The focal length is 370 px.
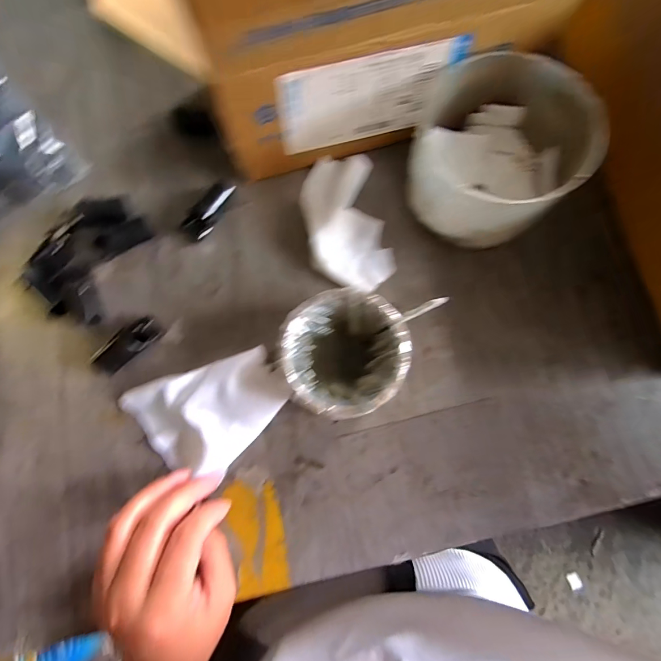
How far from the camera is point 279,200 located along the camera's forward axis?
322mm

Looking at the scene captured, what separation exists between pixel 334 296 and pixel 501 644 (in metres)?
0.285

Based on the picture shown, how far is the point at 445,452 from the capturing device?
0.918 feet

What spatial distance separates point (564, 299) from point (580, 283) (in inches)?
0.64

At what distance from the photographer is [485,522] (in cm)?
27.0

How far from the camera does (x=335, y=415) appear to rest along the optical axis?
24.1cm

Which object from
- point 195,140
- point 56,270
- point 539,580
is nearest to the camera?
point 56,270

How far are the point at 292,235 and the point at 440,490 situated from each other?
23.3 cm

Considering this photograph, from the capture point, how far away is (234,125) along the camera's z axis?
26.3cm

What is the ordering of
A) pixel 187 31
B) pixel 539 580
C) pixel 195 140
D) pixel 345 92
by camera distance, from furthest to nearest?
pixel 539 580
pixel 195 140
pixel 345 92
pixel 187 31

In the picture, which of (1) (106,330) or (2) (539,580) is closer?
(1) (106,330)

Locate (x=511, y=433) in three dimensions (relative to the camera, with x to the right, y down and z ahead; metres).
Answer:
(0.137, 0.079, 0.281)

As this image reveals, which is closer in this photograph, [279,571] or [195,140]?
[279,571]

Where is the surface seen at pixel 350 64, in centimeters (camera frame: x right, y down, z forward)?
(1.3, -17.3, 24.1)

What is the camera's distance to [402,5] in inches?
8.36

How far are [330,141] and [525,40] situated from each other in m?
0.151

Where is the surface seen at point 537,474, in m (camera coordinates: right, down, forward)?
(0.153, 0.107, 0.274)

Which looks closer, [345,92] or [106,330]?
[345,92]

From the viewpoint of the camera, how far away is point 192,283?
311 mm

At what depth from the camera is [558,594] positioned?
90.0cm

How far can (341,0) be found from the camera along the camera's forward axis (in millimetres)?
200

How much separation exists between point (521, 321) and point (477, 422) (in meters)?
0.089

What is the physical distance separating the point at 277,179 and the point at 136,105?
0.163m
